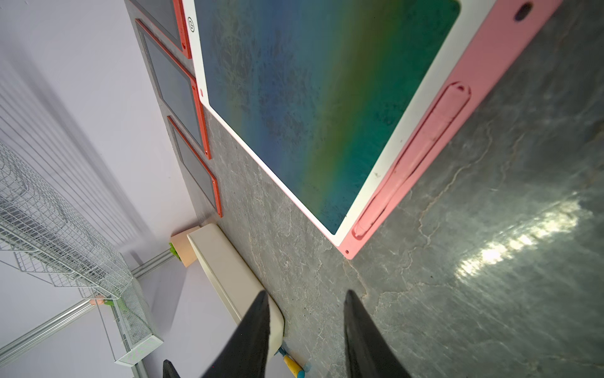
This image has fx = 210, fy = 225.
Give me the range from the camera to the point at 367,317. 3.1 inches.
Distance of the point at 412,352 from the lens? Close to 7.6 inches.
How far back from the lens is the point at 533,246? It's about 3.8 inches away.
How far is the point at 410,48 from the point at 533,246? The distance is about 4.0 inches.
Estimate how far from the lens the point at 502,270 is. Its depth is about 4.3 inches.
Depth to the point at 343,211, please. Maybe 7.0 inches.
